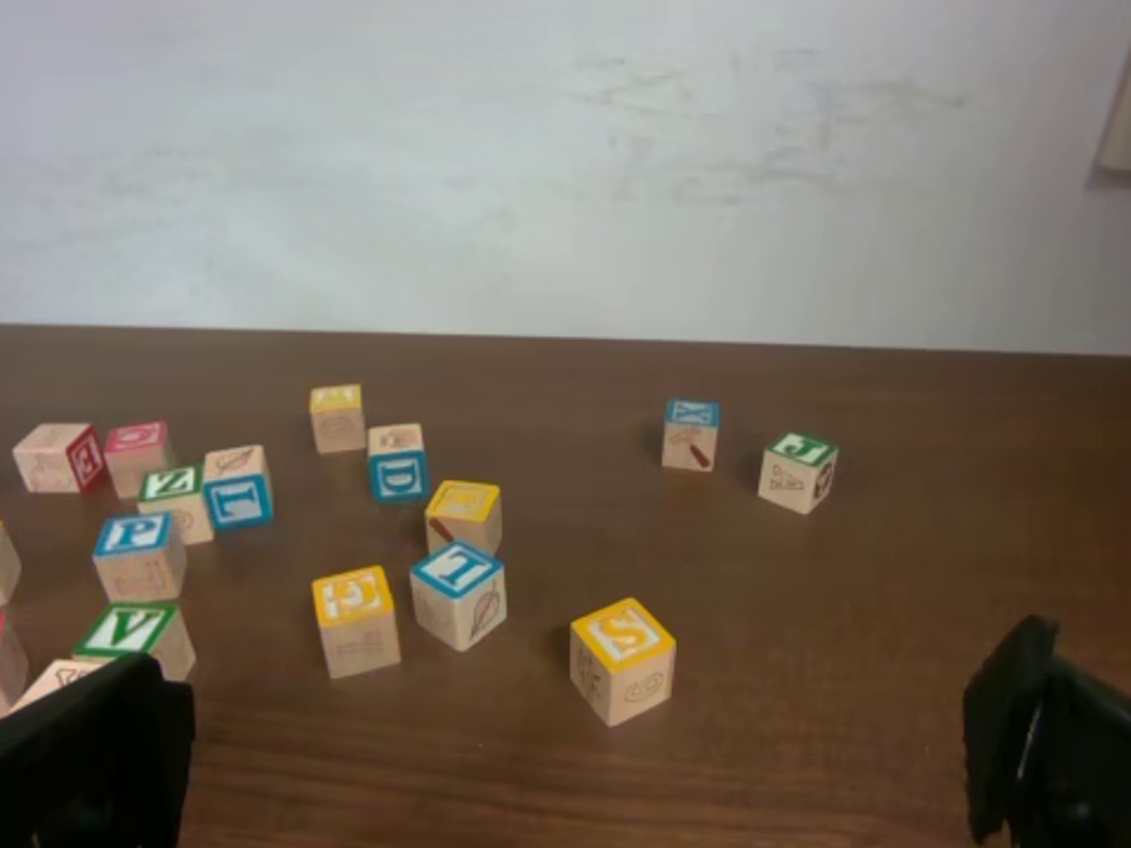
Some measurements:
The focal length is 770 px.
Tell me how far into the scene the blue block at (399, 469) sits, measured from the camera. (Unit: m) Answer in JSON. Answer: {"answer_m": 0.43}
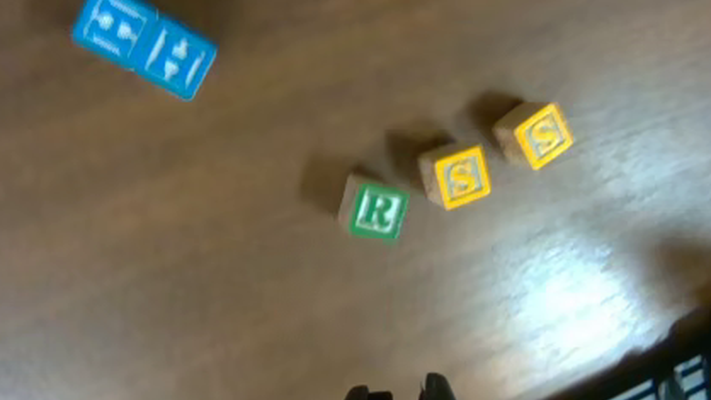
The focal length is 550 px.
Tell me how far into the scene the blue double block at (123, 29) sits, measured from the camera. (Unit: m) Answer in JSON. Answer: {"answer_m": 0.26}
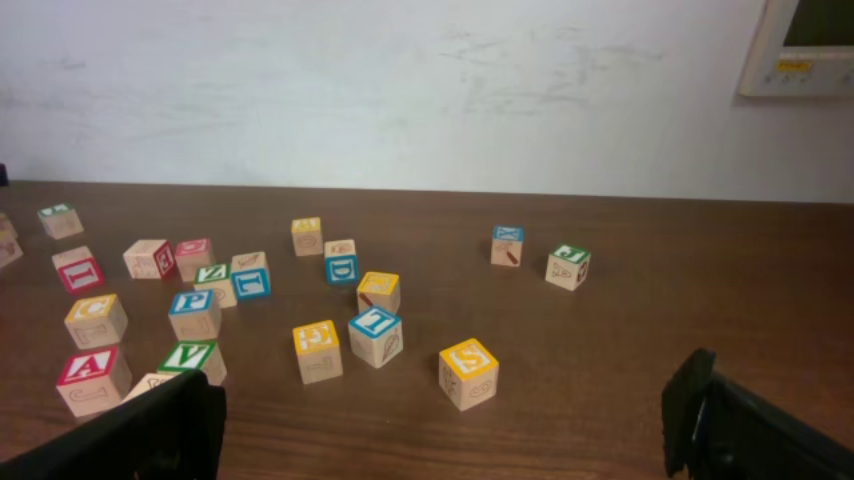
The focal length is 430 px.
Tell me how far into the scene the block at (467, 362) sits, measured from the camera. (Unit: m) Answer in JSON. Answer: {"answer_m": 0.30}
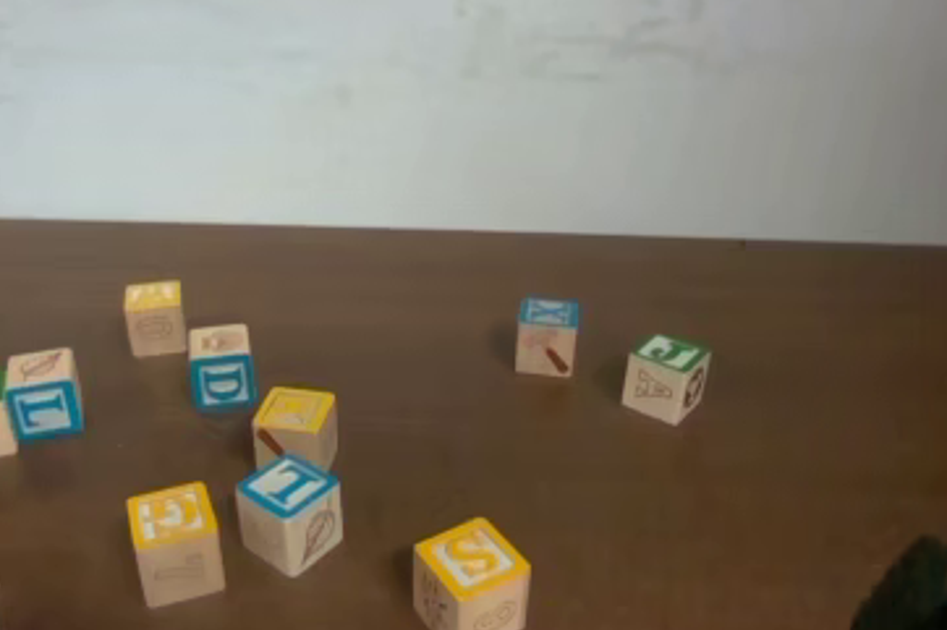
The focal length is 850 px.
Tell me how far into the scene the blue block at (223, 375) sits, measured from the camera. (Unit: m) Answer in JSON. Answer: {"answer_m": 0.43}
